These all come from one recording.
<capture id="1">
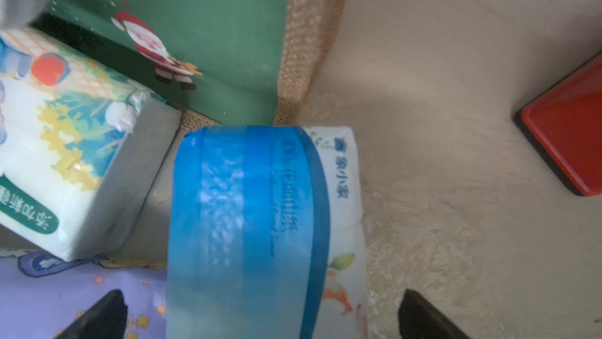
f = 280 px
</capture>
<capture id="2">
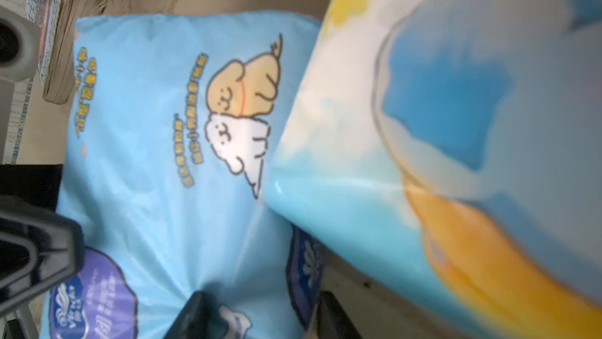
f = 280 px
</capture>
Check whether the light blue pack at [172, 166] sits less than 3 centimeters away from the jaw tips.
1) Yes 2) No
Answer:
2) No
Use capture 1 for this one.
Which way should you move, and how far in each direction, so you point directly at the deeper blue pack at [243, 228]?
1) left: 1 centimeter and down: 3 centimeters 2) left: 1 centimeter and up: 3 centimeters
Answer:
2) left: 1 centimeter and up: 3 centimeters
